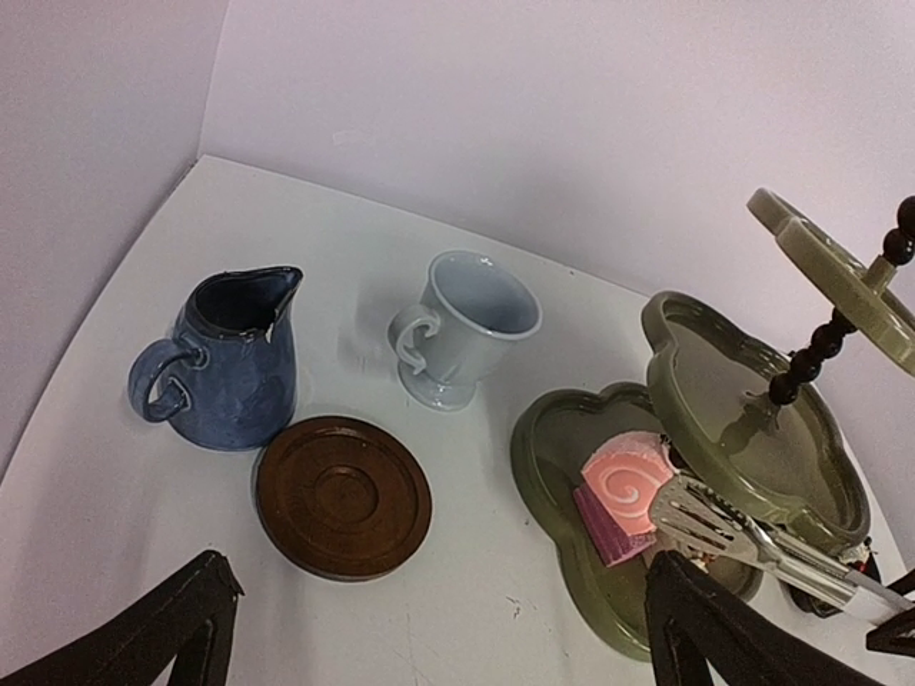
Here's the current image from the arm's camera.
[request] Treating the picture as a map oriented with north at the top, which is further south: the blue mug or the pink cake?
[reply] The pink cake
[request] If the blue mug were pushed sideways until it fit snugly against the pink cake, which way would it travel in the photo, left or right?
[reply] Right
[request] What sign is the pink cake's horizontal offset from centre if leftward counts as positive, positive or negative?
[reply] Negative
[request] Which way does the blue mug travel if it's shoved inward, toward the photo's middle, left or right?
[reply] Right
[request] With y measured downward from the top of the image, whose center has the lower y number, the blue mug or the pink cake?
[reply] The blue mug
